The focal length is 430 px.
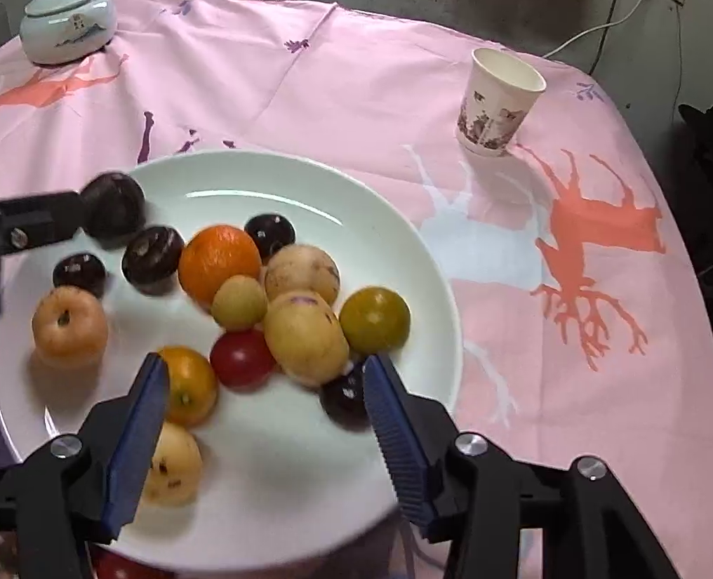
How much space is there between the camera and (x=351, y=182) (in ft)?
0.913

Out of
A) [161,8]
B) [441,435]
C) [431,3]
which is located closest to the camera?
[441,435]

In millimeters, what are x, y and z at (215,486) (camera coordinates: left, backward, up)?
(63, -185, -96)

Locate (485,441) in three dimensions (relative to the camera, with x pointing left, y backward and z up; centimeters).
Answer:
(-2.8, -8.4, -3.2)

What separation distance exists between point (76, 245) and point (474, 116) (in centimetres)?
33.4

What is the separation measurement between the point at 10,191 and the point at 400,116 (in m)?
0.362

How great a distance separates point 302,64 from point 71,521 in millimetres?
465

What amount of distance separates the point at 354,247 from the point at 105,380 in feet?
0.553

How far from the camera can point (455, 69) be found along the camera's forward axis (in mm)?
463

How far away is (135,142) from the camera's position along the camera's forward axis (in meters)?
0.314

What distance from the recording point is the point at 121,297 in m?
0.229

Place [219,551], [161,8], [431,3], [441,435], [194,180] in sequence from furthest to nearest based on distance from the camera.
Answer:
1. [431,3]
2. [161,8]
3. [194,180]
4. [219,551]
5. [441,435]

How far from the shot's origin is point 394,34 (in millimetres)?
496

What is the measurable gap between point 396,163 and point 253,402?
228mm

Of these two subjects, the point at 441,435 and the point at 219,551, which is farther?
the point at 219,551

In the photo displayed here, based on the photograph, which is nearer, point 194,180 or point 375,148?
point 194,180

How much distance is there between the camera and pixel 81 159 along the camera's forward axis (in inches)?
11.65

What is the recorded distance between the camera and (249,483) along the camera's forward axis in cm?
18.9

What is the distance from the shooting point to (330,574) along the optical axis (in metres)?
0.176

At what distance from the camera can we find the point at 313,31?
0.461 meters

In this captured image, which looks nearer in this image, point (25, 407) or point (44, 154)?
point (25, 407)

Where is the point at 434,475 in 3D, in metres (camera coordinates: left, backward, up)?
(-0.017, -0.081, -0.037)

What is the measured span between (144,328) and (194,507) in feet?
0.346
